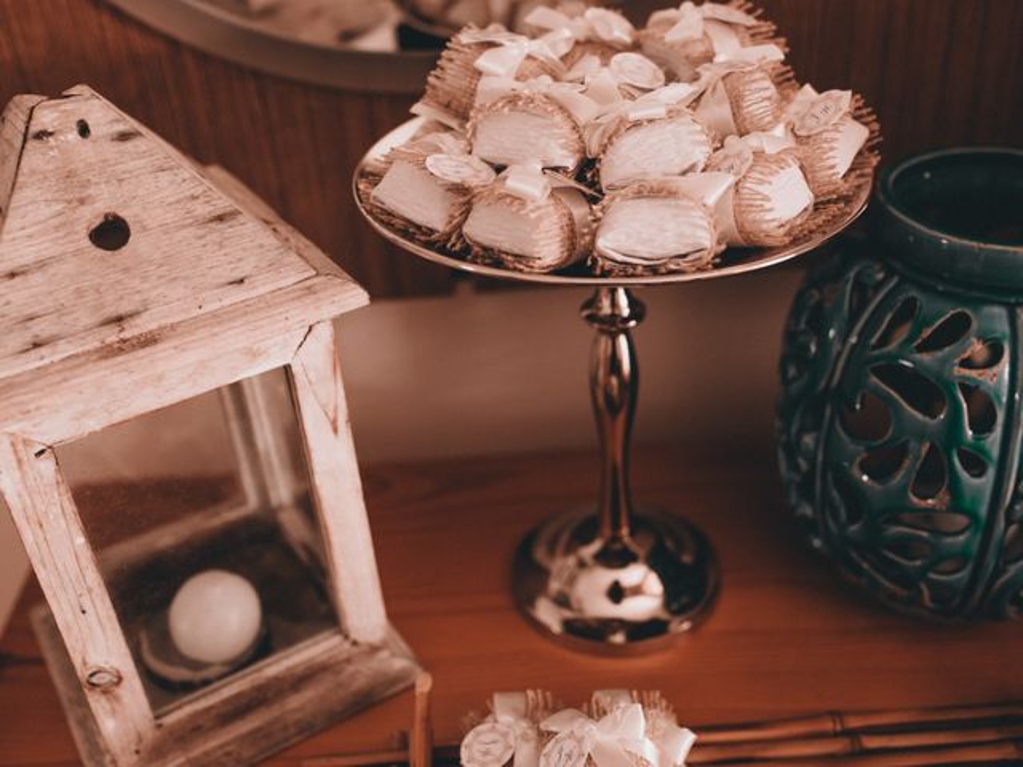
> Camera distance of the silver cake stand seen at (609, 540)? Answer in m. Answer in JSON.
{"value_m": 0.874}
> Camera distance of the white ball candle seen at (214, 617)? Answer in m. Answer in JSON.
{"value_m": 0.792}
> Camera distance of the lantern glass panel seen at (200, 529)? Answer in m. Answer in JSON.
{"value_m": 0.779}
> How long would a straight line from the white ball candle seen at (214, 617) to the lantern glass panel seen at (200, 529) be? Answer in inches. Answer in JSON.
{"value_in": 1.9}
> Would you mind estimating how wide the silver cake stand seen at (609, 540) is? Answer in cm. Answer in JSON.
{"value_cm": 25.7}
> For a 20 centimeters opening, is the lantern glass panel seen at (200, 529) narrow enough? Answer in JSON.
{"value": true}
